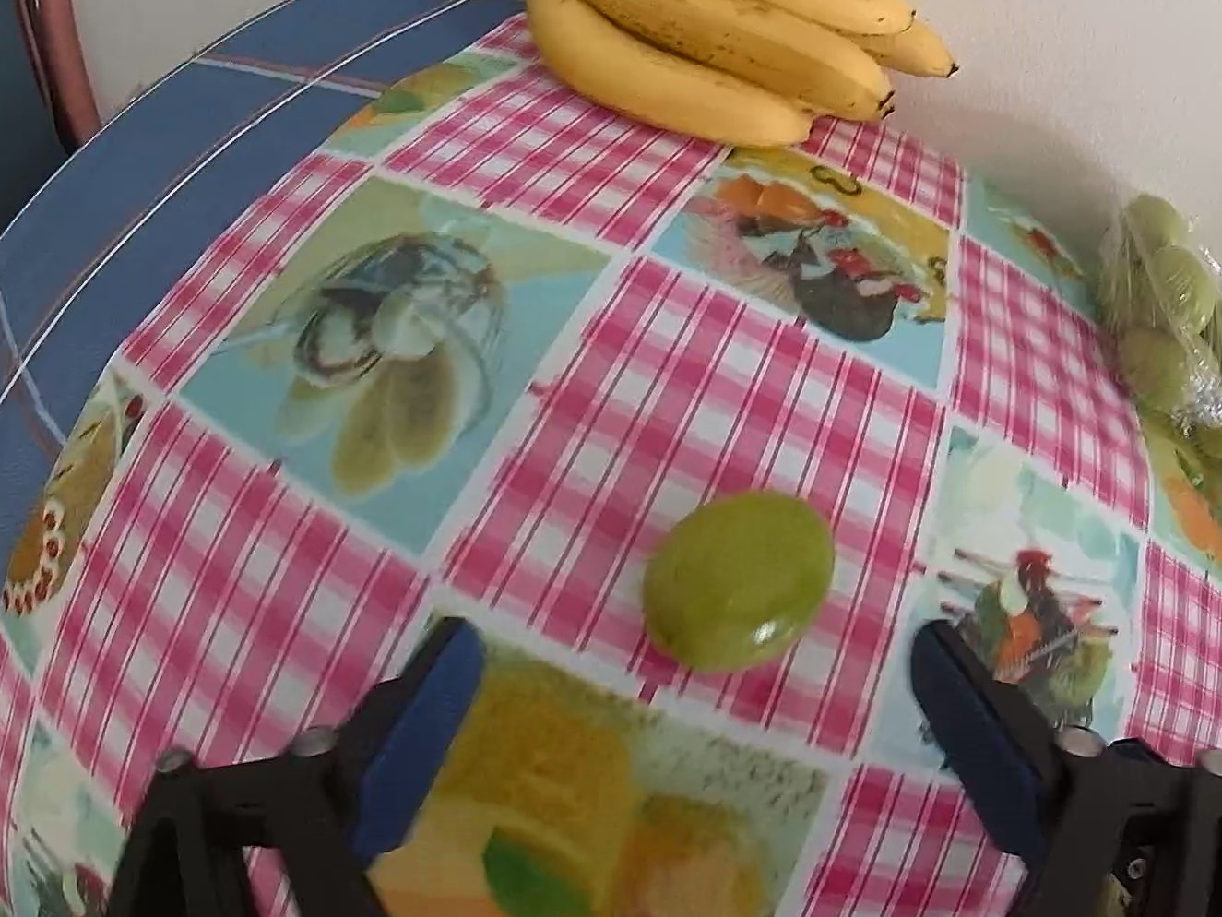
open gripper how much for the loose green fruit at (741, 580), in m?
0.047 m
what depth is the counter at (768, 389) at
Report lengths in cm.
17.7 cm
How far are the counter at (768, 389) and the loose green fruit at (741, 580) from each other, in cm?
7.8 cm
